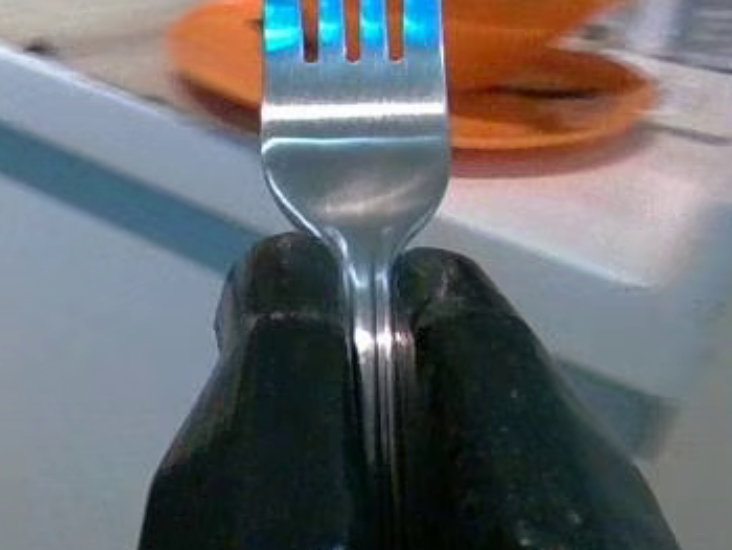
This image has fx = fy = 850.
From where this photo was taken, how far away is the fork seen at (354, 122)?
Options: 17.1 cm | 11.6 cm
11.6 cm
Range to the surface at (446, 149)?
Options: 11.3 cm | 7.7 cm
11.3 cm
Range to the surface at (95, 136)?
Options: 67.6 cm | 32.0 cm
32.0 cm
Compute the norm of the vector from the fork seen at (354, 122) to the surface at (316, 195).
1.3 cm
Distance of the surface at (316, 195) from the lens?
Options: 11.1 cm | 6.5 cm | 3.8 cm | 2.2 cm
11.1 cm
